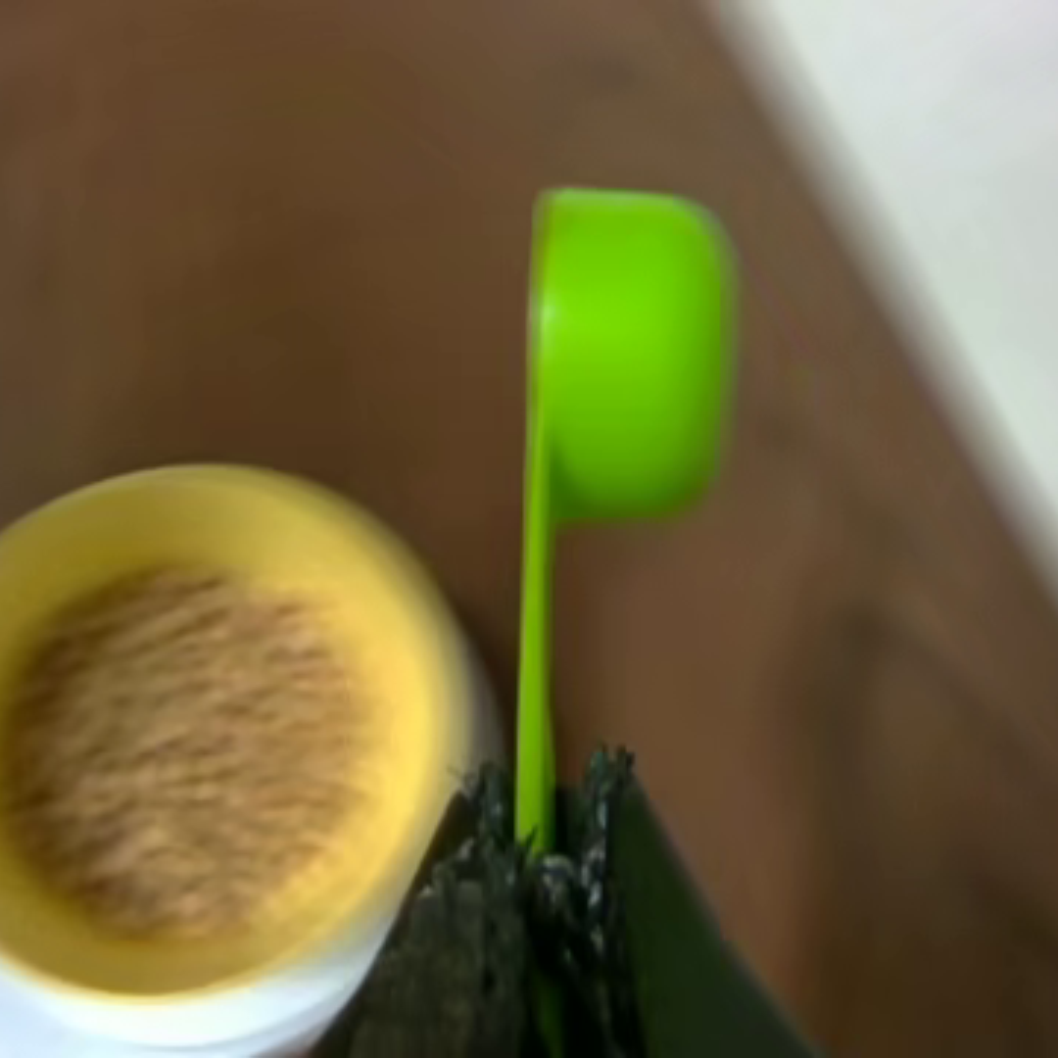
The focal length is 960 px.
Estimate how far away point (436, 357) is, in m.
0.359
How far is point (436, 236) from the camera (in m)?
0.381
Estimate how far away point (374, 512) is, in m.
0.329
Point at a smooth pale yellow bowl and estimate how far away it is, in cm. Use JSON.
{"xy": [233, 518], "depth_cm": 24.3}
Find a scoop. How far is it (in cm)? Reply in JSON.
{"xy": [633, 289], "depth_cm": 11.2}
